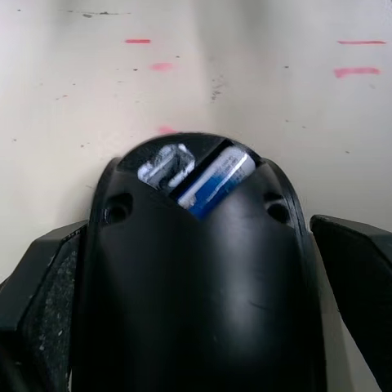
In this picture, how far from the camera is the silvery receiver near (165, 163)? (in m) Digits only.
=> 0.094
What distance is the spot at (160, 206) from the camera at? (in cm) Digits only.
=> 8.6
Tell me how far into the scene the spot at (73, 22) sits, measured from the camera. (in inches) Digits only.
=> 6.3
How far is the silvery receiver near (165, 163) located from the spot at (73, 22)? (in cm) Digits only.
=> 11.8
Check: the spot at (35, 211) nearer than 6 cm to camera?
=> No
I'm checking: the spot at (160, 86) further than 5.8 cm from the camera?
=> Yes
